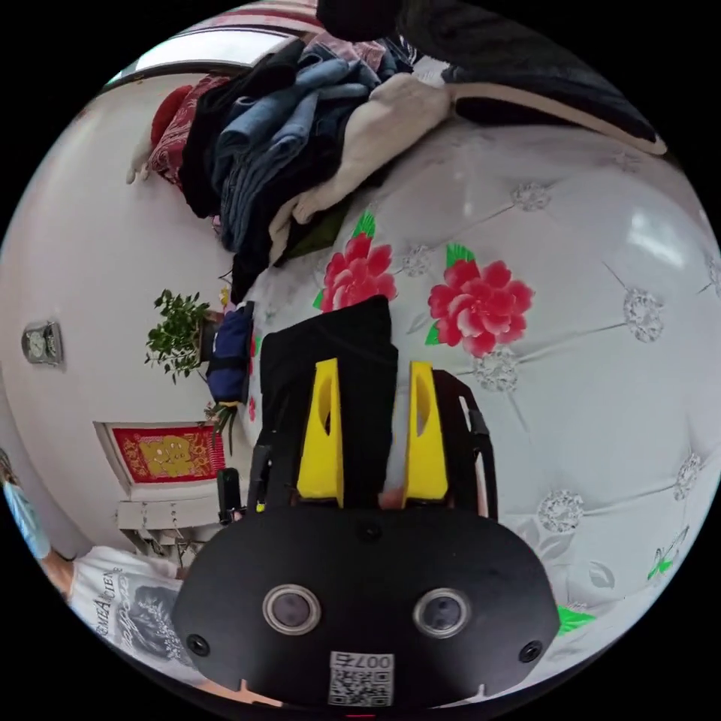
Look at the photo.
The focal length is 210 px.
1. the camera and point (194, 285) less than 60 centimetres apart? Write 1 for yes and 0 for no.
0
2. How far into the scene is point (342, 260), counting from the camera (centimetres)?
30.2 centimetres.
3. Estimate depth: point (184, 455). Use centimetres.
It's 158.1 centimetres away.
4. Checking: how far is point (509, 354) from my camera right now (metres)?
Approximately 0.133 metres.
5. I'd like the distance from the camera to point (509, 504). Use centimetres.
Approximately 11.7 centimetres.
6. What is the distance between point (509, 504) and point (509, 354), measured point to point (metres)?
Just about 0.115 metres.
